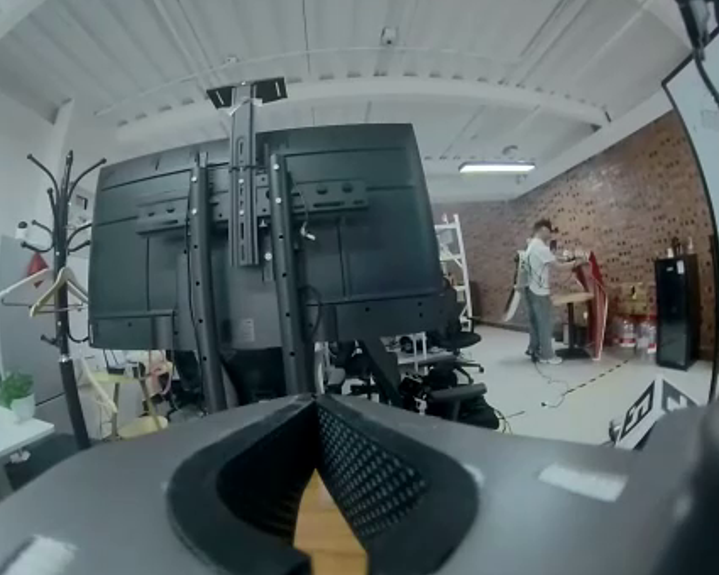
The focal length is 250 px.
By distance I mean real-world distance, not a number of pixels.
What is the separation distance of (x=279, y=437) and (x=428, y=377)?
4.507 feet

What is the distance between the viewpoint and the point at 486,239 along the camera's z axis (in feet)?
13.961

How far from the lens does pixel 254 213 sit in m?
0.557

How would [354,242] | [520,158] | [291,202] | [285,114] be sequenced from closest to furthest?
[291,202], [354,242], [285,114], [520,158]

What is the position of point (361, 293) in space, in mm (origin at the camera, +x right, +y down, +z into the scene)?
(5, 16, 666)

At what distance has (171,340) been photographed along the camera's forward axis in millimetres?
554

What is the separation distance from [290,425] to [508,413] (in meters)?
2.259

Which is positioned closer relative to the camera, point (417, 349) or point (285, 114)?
point (285, 114)

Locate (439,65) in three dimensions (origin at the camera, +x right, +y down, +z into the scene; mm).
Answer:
(700, -1746, 1615)

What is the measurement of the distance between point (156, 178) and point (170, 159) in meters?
0.074

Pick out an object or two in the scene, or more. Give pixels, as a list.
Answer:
- person [538, 291]

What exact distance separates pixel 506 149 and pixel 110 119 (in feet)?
14.793

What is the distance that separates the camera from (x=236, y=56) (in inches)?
48.29

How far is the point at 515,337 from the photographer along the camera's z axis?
11.883 feet

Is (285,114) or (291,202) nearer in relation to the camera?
(291,202)

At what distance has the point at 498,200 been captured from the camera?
4.037 m

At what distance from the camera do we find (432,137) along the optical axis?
2700mm

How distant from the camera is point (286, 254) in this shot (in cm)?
53.2
